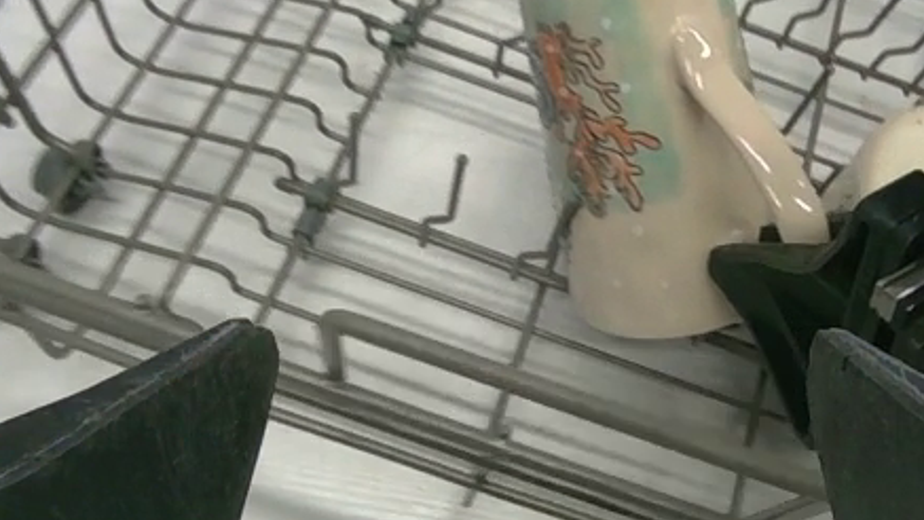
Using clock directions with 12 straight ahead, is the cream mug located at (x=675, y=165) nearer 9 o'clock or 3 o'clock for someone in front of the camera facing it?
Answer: 9 o'clock
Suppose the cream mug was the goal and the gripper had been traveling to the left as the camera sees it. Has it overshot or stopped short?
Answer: overshot
